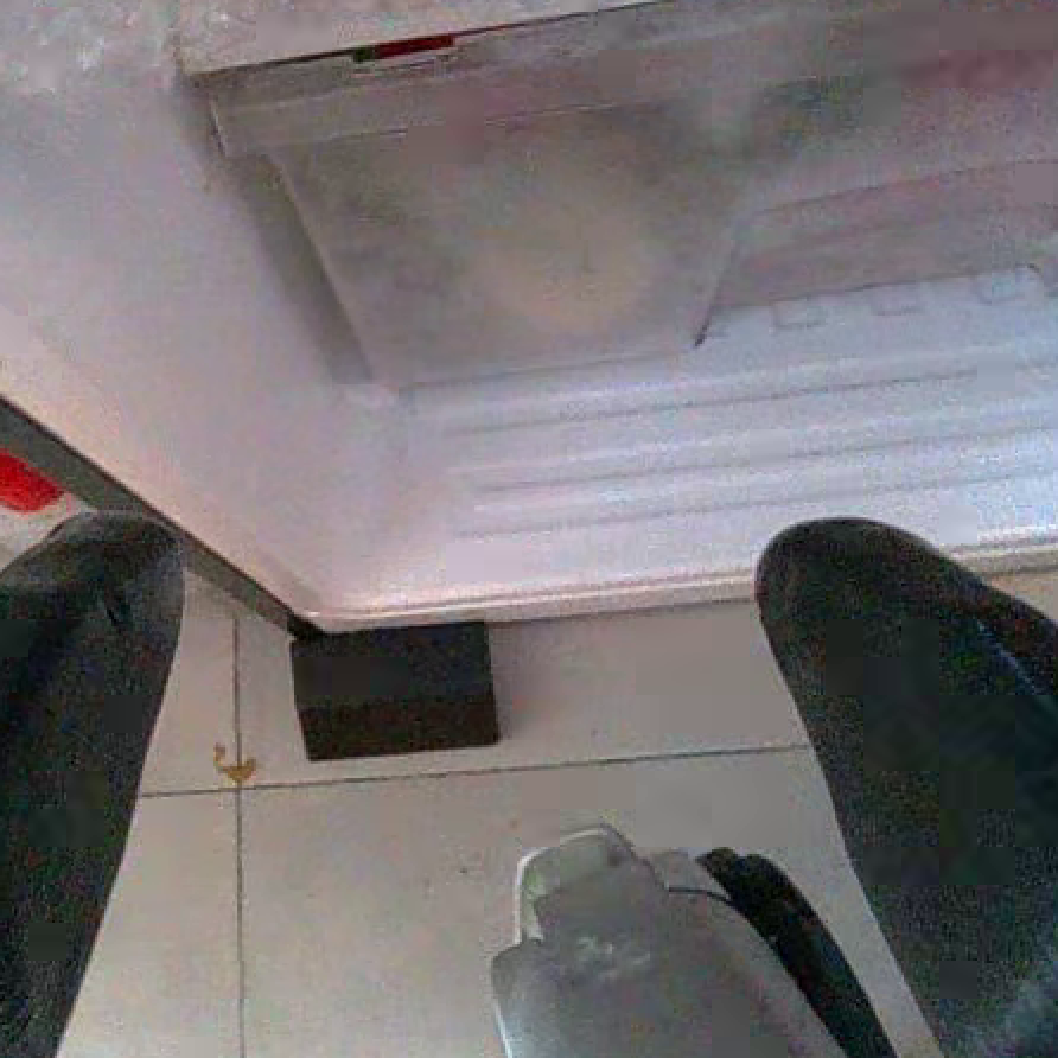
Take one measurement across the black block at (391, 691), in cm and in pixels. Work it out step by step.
Real span: about 10.6 cm
Endpoints: (298, 701), (491, 682)
Span in the image = sqrt((491 - 298)^2 + (701 - 682)^2) = 194 px
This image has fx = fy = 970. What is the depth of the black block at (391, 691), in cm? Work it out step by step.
Distance from the camera = focal length * real span / span in the image = 970 * 10.6 / 194 = 53.0 cm
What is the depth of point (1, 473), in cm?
37.1
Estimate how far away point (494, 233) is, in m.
0.386
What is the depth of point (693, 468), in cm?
47.7
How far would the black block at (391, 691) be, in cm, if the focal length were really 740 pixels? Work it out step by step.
Distance from the camera = focal length * real span / span in the image = 740 * 10.6 / 194 = 40.4 cm
